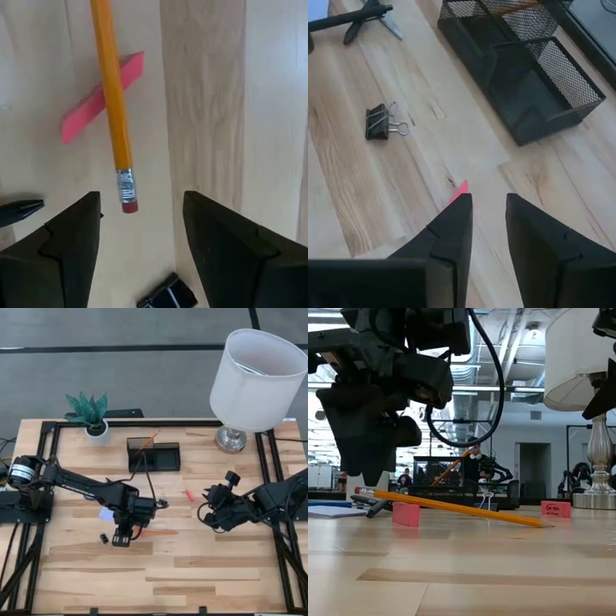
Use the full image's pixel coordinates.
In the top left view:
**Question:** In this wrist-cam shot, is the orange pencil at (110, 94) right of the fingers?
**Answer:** no

